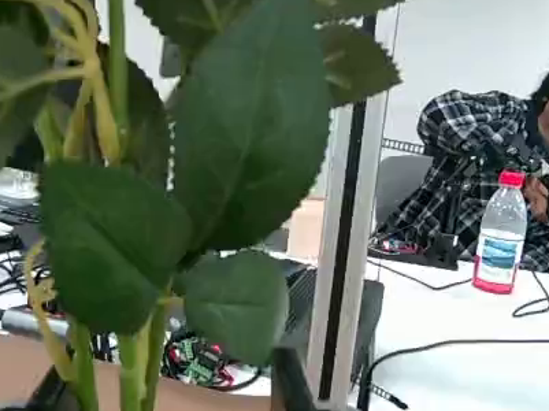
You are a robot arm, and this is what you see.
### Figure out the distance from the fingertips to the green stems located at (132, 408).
From the fingertips, the distance to the green stems located at (132, 408) comes to 1.3 inches.

